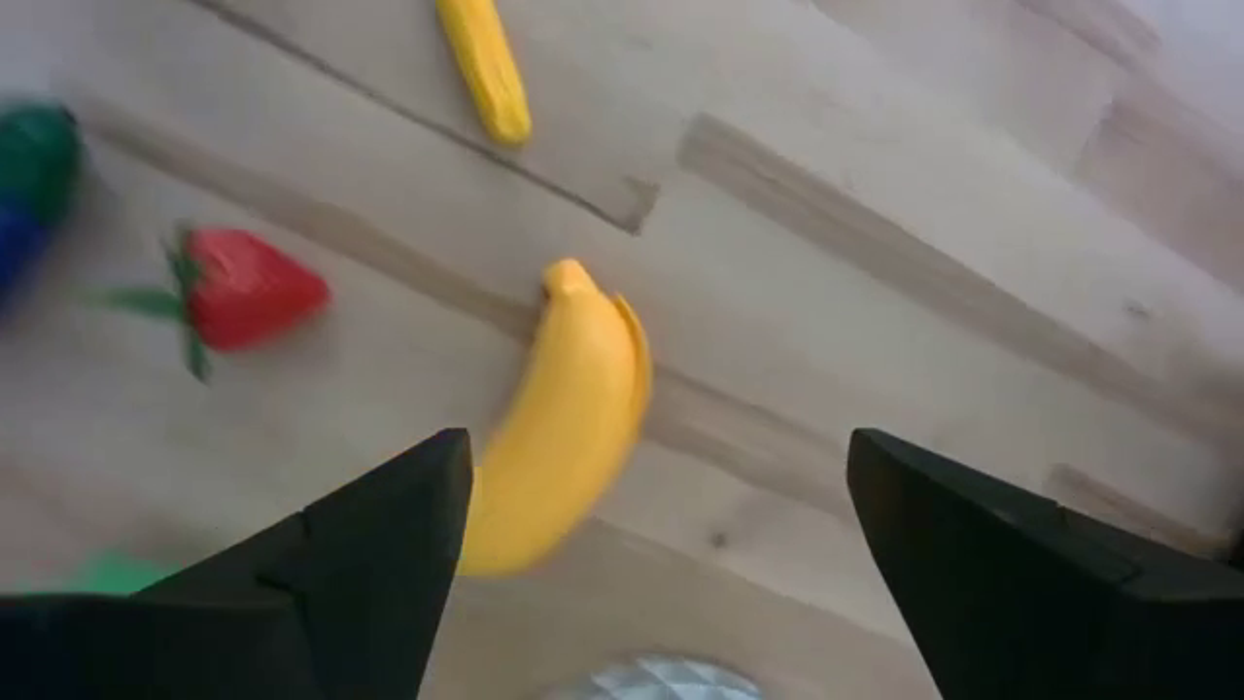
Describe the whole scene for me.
A yellow banana lies on a pale wood-plank surface, with a red strawberry with green leaves to its left and a thin yellow stick-like object at the top. A blurry green and blue object sits at the left edge, with a bit of something green at lower left and a silvery faceted object at the bottom. Two dark gripper fingers reach in from the lower corners.
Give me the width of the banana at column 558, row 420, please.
38mm
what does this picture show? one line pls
A close-up from a gripper camera of a banana, a strawberry and a few other colorful items on a light wooden surface.
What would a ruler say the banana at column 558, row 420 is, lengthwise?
84mm
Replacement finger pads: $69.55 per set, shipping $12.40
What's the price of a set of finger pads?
A set of finger pads costs $69.55.
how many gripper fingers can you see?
Two
